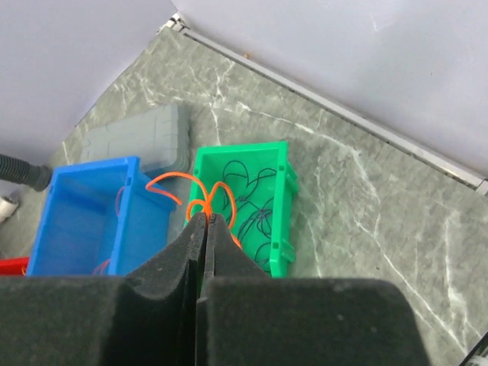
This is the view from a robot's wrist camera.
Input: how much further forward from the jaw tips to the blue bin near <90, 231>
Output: 199 millimetres
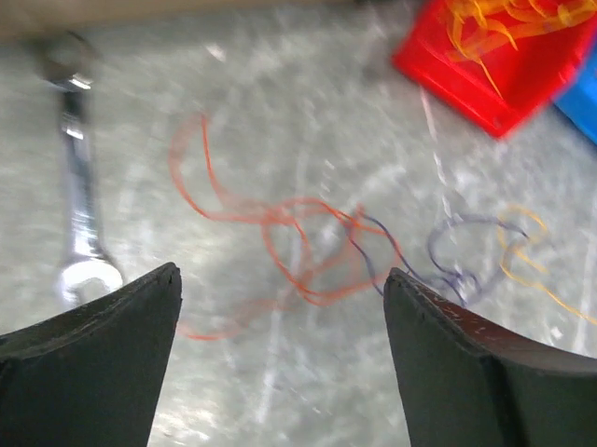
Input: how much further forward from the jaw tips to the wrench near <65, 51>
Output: 231 millimetres
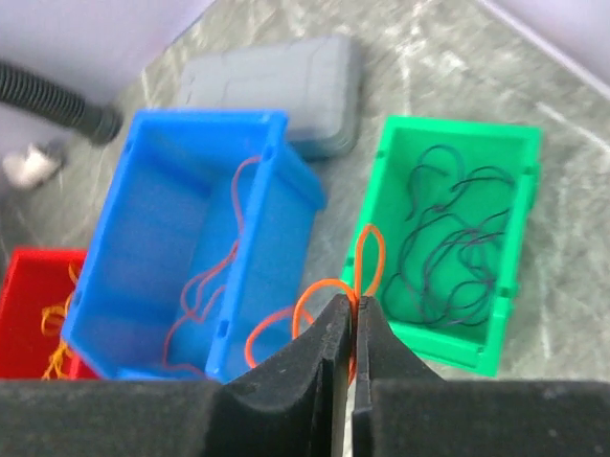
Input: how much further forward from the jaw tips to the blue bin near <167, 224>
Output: 218 millimetres
